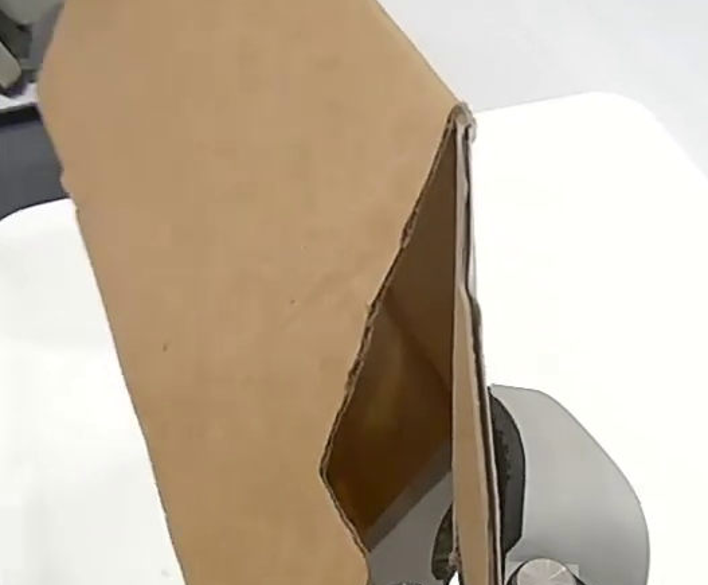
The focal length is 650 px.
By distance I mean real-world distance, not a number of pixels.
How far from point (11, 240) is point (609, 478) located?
0.560 metres

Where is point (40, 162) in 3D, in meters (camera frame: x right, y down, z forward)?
(-0.620, -0.235, 1.503)

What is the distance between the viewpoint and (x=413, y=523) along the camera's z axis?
0.324 feet

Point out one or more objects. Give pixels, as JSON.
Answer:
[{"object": "carton", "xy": [242, 202]}]

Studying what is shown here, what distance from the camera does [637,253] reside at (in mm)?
508

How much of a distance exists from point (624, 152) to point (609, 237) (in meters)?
0.108

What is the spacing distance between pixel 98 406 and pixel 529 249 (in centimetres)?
32.4

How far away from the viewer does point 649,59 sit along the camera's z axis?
188.9 cm

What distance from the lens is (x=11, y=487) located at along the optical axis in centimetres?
42.4

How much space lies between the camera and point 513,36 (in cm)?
197.1

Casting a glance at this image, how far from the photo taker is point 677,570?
343mm

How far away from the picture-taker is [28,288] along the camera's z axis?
20.87 inches

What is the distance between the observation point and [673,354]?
17.51 inches

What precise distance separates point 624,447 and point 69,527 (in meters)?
0.343

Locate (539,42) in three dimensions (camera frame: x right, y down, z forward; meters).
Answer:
(0.502, -0.703, 1.952)
